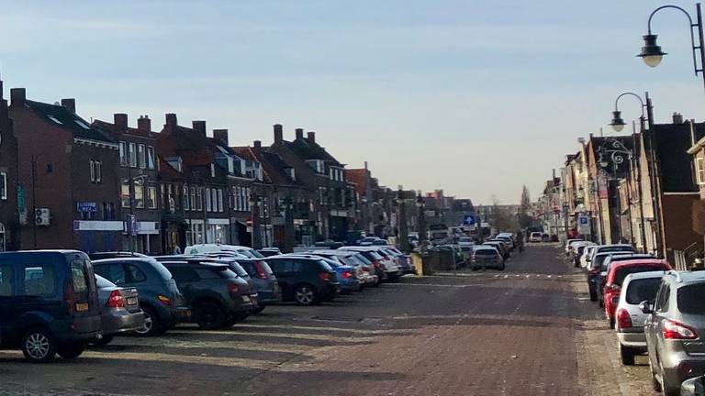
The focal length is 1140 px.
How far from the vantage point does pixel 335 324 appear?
28109mm

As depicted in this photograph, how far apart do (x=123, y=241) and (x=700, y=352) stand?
205 feet

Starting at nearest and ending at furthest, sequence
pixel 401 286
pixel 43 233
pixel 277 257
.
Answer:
pixel 277 257 → pixel 401 286 → pixel 43 233

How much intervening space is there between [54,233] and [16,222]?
32.7 ft

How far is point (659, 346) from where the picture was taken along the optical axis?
43.1 ft

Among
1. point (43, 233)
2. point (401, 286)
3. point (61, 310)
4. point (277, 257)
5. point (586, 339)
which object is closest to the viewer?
point (61, 310)

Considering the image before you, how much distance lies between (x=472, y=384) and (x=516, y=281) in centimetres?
3681

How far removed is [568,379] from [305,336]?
9152 millimetres

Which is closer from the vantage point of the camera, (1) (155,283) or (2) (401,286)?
(1) (155,283)

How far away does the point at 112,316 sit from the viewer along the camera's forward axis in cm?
1984

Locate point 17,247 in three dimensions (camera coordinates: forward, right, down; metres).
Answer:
(56.00, -16.42, 2.46)

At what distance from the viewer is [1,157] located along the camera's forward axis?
53969 mm

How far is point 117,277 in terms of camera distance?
23844 mm

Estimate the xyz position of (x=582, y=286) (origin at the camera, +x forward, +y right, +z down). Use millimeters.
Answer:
(47188, 9511, 3664)

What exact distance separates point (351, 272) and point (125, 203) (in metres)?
36.5

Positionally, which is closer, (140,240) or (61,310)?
(61,310)

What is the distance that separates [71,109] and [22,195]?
41.8ft

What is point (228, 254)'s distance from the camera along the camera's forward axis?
124 feet

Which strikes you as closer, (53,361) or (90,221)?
(53,361)

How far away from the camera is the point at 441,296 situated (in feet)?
133

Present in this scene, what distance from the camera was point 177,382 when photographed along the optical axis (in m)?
16.4

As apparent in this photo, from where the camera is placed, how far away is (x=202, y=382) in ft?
53.9

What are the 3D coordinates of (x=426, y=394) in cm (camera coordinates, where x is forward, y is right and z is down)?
(1470, 95, 254)
